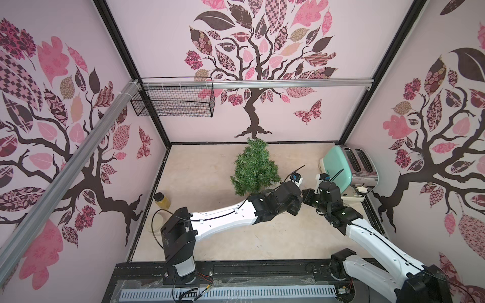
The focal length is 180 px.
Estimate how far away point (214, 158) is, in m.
1.168
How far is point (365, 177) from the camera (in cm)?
100.8
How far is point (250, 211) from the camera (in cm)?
51.3
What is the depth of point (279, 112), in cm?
112.6
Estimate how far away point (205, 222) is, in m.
0.453
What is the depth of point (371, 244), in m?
0.500
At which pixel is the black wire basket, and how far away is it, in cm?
(202, 102), 83.9 cm
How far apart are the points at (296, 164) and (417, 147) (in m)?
0.556
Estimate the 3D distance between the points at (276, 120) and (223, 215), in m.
0.844
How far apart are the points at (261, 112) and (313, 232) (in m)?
0.720
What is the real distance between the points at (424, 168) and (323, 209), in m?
0.431
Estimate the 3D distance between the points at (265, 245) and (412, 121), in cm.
80.9
